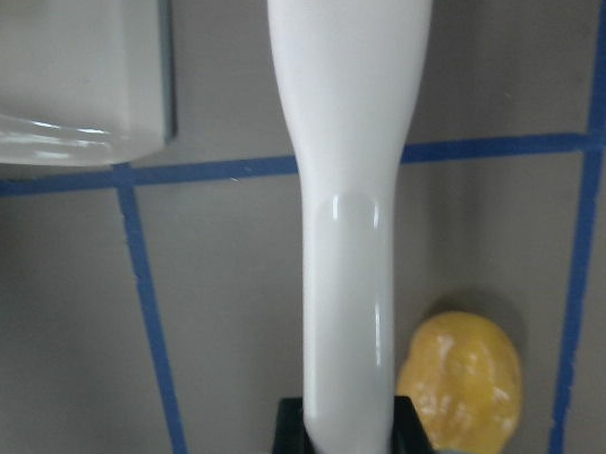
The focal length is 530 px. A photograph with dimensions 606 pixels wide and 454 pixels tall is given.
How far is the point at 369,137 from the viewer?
0.130 metres

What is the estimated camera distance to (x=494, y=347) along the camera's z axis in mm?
260

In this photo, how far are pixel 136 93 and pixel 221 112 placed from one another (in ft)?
0.138

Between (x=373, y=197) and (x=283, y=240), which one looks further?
(x=283, y=240)

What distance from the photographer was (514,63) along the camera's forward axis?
0.249 m

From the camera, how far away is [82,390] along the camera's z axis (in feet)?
1.078

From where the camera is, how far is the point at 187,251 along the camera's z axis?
29.2 cm

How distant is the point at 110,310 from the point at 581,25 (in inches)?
11.29

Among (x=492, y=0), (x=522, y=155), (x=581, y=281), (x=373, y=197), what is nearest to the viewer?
(x=373, y=197)

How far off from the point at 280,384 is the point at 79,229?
0.484ft

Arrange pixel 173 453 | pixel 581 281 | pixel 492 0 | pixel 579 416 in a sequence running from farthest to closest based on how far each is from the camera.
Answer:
pixel 173 453 > pixel 579 416 > pixel 581 281 > pixel 492 0

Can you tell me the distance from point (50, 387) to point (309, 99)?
0.947 feet

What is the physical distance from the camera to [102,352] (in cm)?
31.8

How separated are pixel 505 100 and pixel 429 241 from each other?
0.263ft

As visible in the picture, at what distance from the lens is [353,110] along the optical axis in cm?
12.9

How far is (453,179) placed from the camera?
0.270 meters

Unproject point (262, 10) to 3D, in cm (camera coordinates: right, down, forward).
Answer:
(-1.9, -10.1, 24.8)

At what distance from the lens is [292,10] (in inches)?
5.13

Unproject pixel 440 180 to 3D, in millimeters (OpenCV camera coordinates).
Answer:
(70, -24, 270)

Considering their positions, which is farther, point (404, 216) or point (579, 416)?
point (579, 416)

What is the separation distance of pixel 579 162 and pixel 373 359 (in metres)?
0.190

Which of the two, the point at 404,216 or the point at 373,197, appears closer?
the point at 373,197

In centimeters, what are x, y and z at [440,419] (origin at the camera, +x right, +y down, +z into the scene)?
(7.0, 9.8, 26.4)
